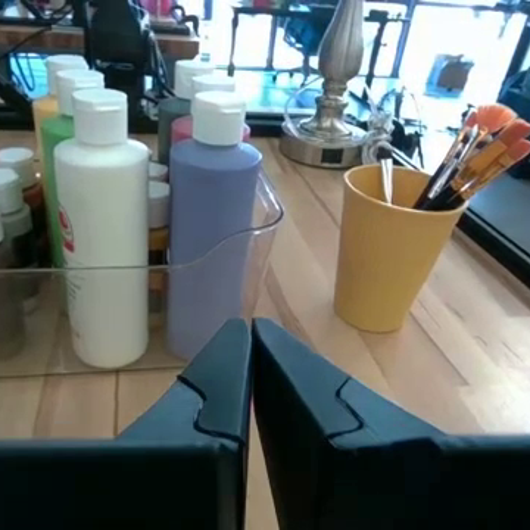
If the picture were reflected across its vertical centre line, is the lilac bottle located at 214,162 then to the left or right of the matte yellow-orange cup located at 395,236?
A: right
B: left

A

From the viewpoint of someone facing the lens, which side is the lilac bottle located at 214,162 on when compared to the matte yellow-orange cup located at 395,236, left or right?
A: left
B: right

B

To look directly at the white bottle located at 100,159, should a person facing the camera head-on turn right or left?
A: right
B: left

A

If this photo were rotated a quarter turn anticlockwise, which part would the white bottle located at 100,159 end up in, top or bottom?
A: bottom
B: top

A

